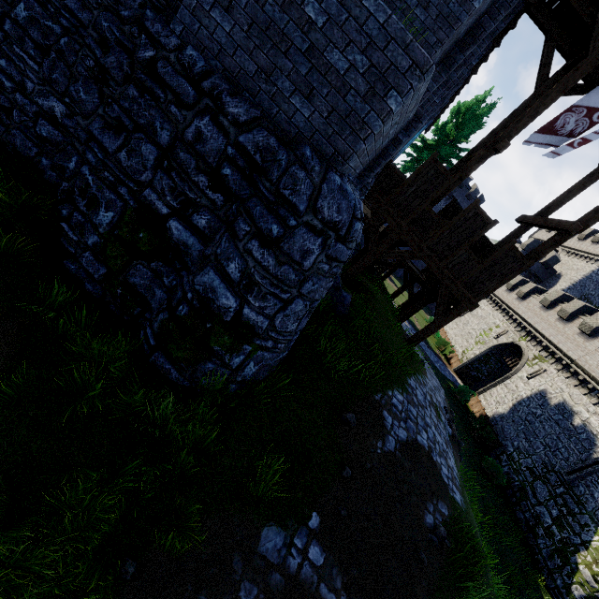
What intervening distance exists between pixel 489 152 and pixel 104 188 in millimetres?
10908

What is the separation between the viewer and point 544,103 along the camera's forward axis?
8.95 m

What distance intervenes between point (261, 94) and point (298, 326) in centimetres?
392

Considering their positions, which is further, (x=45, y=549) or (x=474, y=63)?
(x=474, y=63)

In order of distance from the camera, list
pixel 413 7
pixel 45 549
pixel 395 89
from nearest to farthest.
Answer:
pixel 45 549 < pixel 395 89 < pixel 413 7

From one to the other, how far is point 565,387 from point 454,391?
24.2 feet

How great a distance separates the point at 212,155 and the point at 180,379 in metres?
3.78

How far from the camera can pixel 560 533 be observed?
51.3ft

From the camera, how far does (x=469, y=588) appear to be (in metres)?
5.55

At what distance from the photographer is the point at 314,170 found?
4660 mm

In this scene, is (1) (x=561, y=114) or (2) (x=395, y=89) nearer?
(2) (x=395, y=89)

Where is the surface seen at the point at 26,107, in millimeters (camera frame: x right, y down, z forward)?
(-4736, -3339, 5199)

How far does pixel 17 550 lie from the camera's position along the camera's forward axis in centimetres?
314

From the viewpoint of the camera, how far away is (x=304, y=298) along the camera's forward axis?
5297 mm

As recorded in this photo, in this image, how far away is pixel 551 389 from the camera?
72.5 feet

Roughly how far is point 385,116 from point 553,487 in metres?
23.1

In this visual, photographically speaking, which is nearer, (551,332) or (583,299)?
(551,332)

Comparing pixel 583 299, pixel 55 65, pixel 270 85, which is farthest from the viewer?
pixel 583 299

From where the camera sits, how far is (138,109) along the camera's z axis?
4.98 metres

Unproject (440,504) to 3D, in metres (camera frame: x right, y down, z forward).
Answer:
(3.26, 4.76, 6.94)

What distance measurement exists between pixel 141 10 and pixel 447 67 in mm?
8653

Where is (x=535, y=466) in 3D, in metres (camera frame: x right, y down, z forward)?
(14.96, 10.57, 18.95)

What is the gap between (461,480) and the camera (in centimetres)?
907
